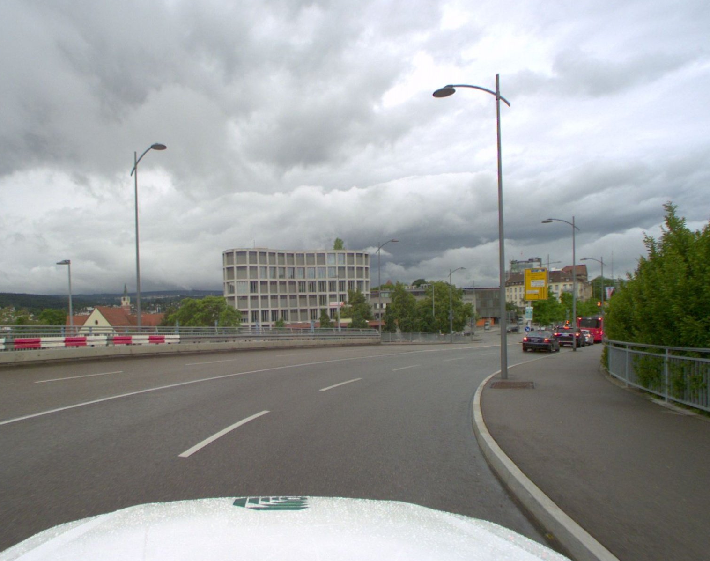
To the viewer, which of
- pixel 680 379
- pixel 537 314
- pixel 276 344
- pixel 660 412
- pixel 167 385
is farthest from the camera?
pixel 537 314

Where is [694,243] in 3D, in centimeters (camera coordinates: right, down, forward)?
(540, -54, 890)

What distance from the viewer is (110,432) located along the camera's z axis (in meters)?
5.53

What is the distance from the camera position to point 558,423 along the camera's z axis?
7.10m

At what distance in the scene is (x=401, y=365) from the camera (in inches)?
708

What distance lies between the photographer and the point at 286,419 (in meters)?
7.13

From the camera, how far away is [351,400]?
949 centimetres

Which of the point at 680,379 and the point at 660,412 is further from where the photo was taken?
the point at 680,379

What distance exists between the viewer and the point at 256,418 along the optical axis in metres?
7.03

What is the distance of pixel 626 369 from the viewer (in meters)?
11.6

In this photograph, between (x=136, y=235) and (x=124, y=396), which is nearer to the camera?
(x=124, y=396)

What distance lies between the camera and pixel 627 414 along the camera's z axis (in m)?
7.71

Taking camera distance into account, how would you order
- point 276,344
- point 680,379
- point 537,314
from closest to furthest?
point 680,379 → point 276,344 → point 537,314

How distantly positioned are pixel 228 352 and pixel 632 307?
1715 cm

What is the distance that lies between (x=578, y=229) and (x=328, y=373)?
2440 cm

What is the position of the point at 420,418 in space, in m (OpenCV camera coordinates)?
(1.02, 2.32, 7.85)

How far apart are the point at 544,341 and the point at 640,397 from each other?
2342cm

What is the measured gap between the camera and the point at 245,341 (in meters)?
27.4

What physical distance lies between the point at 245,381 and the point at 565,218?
91.3 ft

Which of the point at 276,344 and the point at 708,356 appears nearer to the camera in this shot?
the point at 708,356

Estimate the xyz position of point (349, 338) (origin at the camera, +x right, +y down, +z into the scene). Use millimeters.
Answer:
(-726, 4337, 34223)

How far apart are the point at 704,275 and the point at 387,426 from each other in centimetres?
553

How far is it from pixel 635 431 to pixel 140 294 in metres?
17.5
